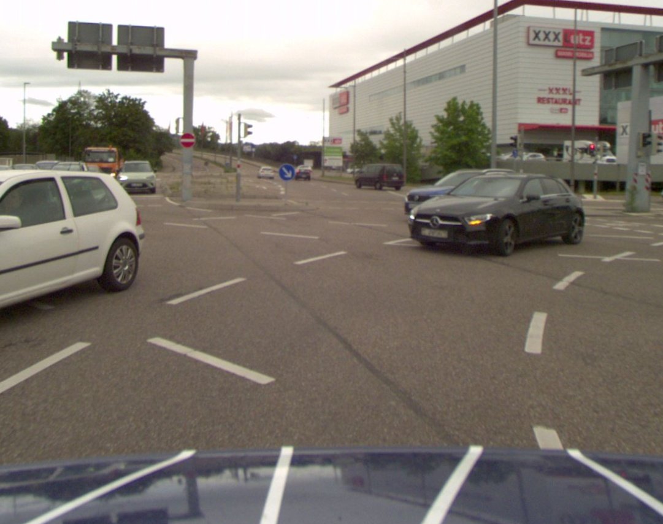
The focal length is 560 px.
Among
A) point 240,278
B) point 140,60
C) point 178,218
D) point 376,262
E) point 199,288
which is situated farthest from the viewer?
point 140,60

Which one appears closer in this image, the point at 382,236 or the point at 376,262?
the point at 376,262

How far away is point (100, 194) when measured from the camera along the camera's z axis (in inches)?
249

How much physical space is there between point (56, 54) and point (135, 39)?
2.92 meters

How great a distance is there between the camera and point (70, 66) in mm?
19562

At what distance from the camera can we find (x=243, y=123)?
69.3 ft

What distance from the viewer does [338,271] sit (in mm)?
8838

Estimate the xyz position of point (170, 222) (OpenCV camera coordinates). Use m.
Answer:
(-4.45, -1.10, 14.97)

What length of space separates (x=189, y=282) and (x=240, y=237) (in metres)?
4.64

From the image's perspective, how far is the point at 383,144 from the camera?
62039 millimetres

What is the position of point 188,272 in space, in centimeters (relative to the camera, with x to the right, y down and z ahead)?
(-217, 14, 833)

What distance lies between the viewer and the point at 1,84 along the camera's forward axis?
6103cm

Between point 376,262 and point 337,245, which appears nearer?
point 376,262

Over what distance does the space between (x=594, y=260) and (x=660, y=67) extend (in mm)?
14725

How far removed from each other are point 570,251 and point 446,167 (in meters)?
37.8

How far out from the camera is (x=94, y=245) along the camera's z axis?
5943mm

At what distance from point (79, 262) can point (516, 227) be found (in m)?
7.56

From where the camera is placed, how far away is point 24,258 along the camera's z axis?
497 centimetres

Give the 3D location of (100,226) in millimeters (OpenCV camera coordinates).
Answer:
(-2652, -404, 6163)

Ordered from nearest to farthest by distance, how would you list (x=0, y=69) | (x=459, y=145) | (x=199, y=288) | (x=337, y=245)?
(x=199, y=288), (x=337, y=245), (x=459, y=145), (x=0, y=69)

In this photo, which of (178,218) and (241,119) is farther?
(241,119)

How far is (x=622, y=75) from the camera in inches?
908

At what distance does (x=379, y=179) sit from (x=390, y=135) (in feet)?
72.2
